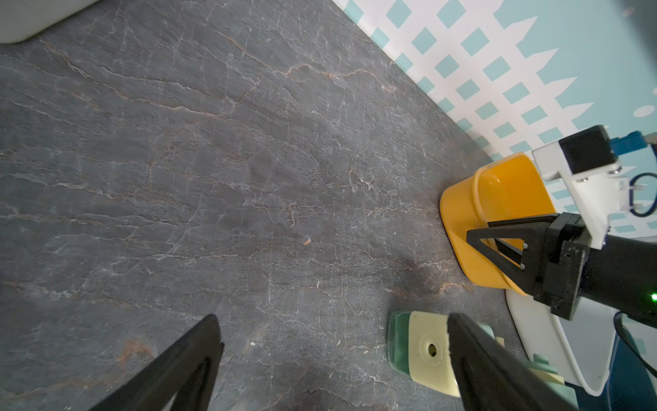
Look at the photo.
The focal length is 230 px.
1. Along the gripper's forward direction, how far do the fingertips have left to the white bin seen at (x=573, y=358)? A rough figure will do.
Still 0.12 m.
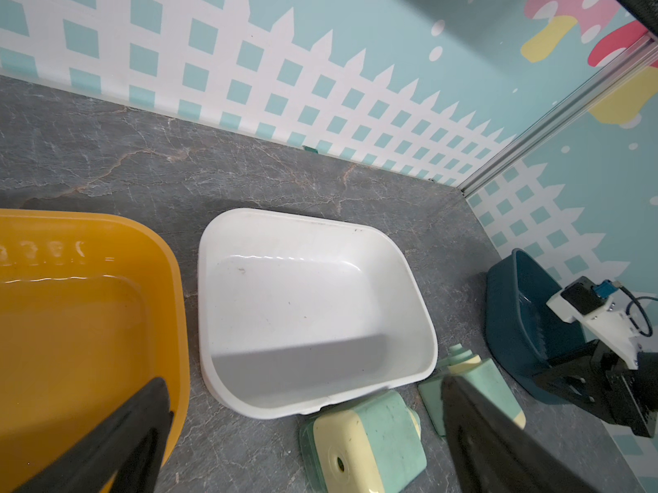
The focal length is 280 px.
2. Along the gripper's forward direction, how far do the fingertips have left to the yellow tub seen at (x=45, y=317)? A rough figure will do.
Still 0.09 m.
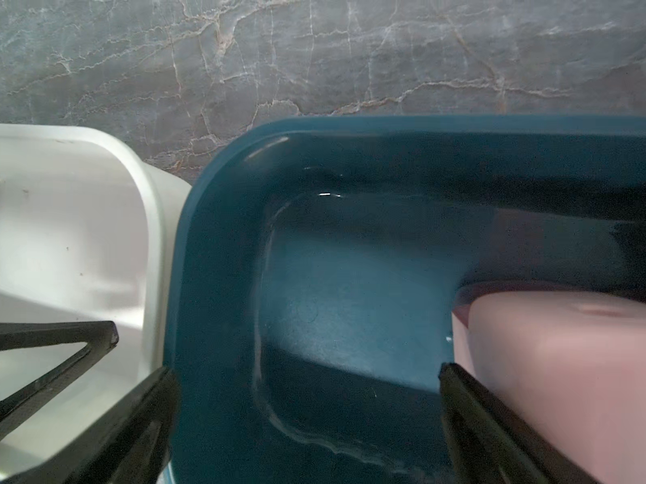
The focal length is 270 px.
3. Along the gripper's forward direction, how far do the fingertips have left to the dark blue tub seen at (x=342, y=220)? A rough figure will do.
Still 0.08 m.
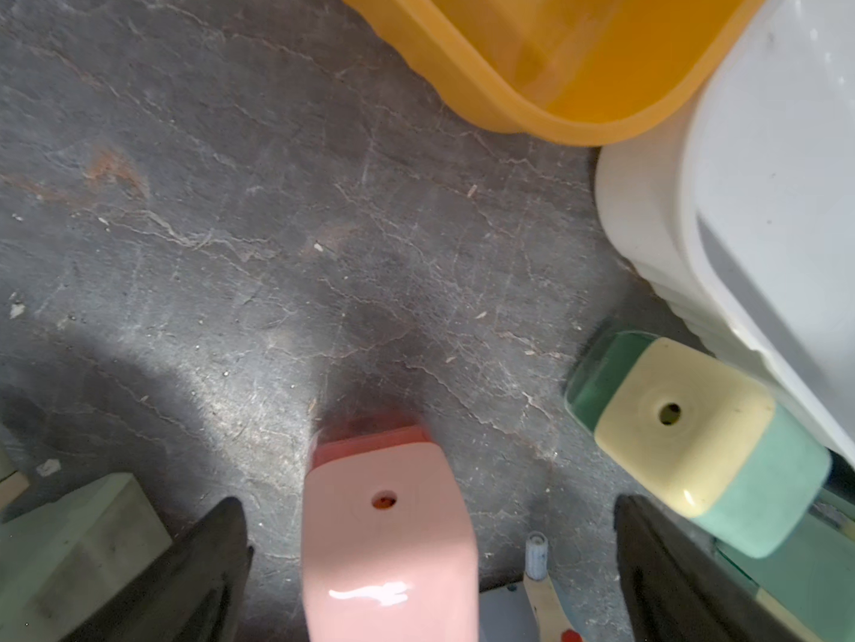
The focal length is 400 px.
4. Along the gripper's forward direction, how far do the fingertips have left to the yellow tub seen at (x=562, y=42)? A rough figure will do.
Still 0.14 m.
